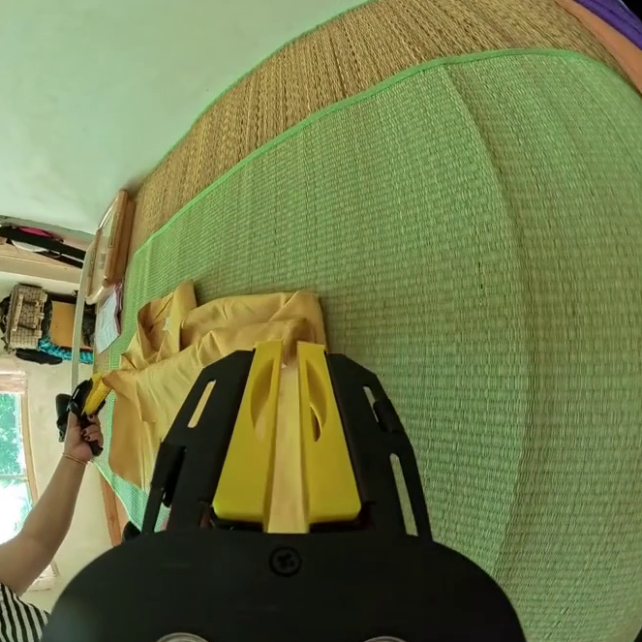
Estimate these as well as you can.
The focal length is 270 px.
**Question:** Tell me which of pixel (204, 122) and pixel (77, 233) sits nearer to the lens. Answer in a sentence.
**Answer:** Of pixel (204, 122) and pixel (77, 233), the camera is closer to pixel (204, 122).

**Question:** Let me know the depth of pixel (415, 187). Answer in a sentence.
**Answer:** The estimated depth of pixel (415, 187) from the camera is 29.7 centimeters.

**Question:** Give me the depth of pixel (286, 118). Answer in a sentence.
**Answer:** Looking through the camera, pixel (286, 118) is about 45.4 centimeters away.

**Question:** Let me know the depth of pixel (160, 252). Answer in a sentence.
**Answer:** The distance from the camera to pixel (160, 252) is 71.0 centimeters.

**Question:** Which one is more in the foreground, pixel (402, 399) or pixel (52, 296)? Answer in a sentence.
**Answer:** Between pixel (402, 399) and pixel (52, 296), the one closer to the camera is pixel (402, 399).

